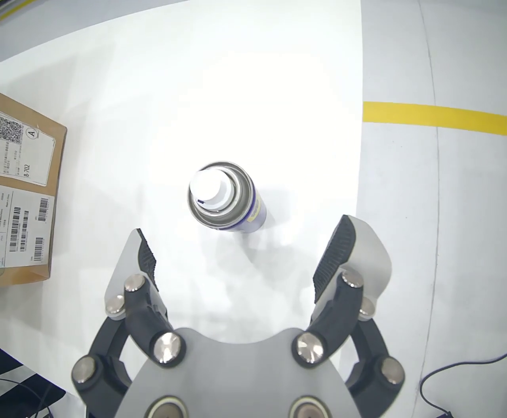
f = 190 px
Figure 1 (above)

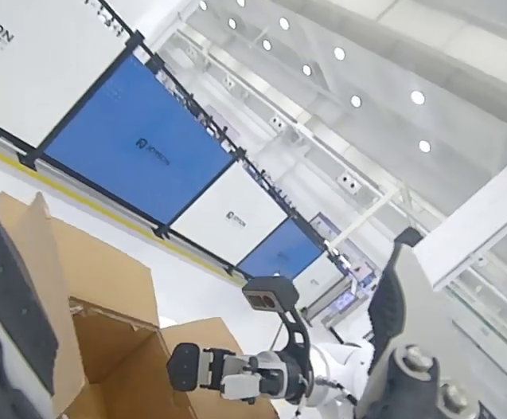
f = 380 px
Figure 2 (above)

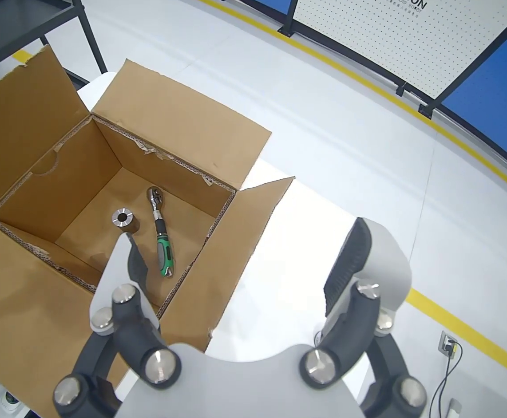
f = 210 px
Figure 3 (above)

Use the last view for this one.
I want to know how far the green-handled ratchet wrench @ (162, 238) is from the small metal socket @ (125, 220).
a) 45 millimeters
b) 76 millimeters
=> b
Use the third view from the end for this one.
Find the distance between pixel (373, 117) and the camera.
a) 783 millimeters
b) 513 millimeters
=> a
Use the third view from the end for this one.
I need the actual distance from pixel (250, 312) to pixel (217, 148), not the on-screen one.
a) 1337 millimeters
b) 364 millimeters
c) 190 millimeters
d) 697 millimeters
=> c
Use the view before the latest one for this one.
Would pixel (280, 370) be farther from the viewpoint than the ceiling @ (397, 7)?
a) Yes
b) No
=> b
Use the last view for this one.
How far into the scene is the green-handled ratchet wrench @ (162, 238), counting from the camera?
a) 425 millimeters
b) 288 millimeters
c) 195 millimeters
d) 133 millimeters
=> a
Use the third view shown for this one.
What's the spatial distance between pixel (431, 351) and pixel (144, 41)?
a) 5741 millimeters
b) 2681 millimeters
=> b
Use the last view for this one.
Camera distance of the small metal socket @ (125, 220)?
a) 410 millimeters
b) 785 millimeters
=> a
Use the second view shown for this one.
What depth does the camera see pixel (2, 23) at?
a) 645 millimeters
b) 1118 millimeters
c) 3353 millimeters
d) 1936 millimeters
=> d
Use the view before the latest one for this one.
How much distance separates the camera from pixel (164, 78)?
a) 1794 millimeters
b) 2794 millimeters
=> b
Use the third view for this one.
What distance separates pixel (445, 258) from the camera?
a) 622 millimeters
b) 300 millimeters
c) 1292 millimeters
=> c
